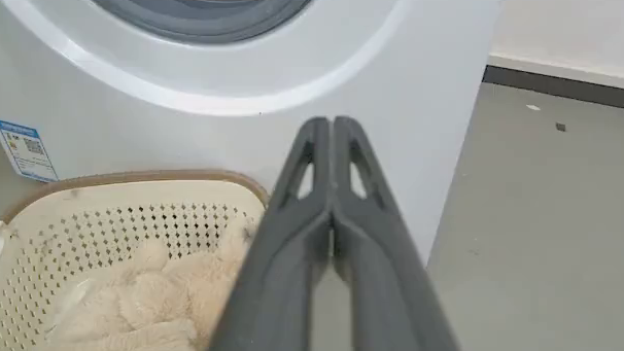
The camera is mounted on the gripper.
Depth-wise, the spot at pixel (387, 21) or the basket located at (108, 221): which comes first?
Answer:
The spot at pixel (387, 21)
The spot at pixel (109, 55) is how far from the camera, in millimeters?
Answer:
576 millimeters
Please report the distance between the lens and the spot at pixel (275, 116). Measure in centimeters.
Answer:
54.4 centimeters
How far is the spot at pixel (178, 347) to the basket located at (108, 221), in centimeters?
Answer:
24.2 centimeters
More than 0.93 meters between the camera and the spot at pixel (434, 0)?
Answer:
No
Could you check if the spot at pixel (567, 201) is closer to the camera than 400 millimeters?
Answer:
No
